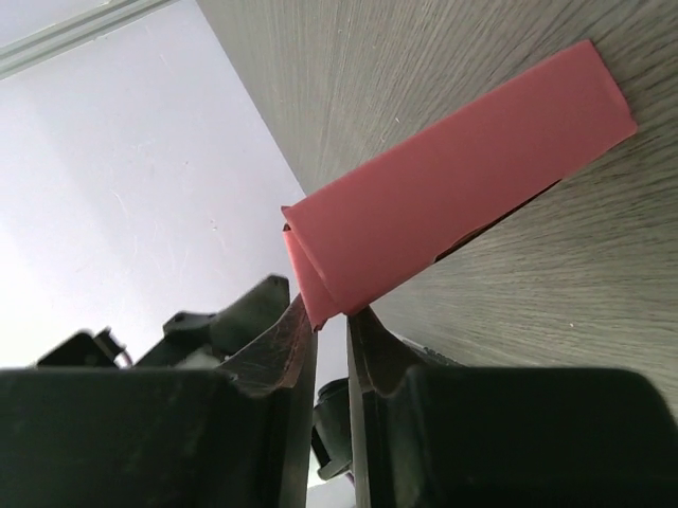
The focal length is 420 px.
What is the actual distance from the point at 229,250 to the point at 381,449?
718mm

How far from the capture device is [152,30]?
2.504 ft

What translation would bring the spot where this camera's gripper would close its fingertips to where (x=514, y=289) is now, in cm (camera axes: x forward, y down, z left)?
(3.2, -0.2, -7.9)

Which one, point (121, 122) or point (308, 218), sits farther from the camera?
point (121, 122)

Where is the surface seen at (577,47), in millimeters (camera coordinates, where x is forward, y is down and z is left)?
(92, -46, -53)

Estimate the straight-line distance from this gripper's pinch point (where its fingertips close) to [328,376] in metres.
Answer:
0.641

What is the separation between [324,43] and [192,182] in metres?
0.573

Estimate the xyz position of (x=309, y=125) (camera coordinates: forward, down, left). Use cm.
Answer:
(36.7, -11.4, 2.7)

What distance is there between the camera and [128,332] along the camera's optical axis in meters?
0.716

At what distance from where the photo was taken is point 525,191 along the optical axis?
0.315 ft

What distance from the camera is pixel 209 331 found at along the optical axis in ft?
0.896

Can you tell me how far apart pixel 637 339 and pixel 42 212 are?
2.810 feet

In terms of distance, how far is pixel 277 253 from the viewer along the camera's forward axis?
75.0 cm

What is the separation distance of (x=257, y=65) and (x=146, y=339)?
20.23 inches

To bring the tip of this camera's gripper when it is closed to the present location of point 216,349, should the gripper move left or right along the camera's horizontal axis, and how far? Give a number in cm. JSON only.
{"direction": "left", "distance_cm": 7.9}

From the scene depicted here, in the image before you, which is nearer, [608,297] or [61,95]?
[608,297]

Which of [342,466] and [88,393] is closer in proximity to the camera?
[88,393]

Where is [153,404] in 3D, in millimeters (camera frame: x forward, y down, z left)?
(33, 12, 15)

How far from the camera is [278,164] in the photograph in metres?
0.760

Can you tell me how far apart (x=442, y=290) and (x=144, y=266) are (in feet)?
2.016

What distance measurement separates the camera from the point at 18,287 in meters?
0.703

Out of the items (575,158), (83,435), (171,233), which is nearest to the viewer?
(83,435)

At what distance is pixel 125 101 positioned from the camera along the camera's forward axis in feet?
2.453

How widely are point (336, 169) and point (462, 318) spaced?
0.171m

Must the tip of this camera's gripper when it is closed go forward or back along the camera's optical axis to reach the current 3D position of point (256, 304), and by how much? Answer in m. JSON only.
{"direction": "forward", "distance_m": 0.099}

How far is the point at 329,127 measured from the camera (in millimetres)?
312

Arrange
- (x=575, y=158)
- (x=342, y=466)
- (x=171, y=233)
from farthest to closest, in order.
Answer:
(x=171, y=233)
(x=342, y=466)
(x=575, y=158)
